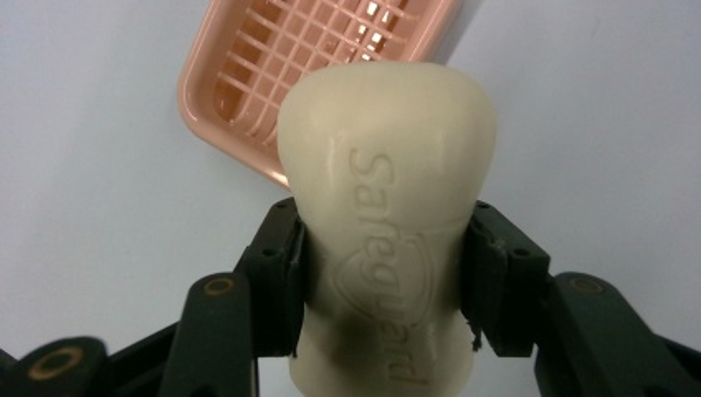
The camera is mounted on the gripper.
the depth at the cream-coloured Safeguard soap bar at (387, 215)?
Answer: 0.075m
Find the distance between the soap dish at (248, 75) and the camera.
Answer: 0.161m
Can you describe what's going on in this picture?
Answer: A black two-fingered gripper is holding a cream-coloured bar of Safeguard soap. Behind it, a pink plastic basket-like dish with a grid bottom sits on a plain, pale surface.
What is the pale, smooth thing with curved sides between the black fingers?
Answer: It is a bar of Safeguard soap.
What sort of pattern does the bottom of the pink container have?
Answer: An open grid
